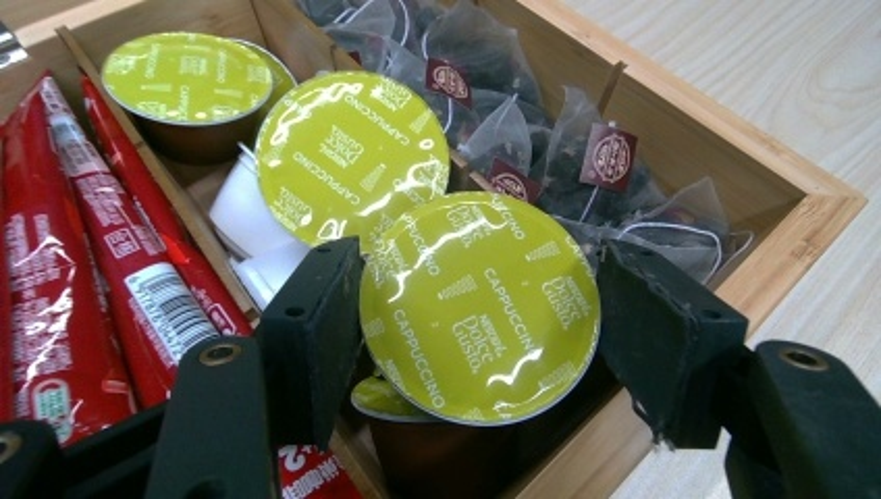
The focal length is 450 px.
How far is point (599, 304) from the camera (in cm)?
8.7
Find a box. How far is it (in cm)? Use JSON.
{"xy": [788, 202], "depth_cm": 13.1}
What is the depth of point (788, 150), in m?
0.134
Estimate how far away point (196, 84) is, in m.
0.156
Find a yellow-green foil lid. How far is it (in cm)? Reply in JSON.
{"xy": [481, 296], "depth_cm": 8.5}
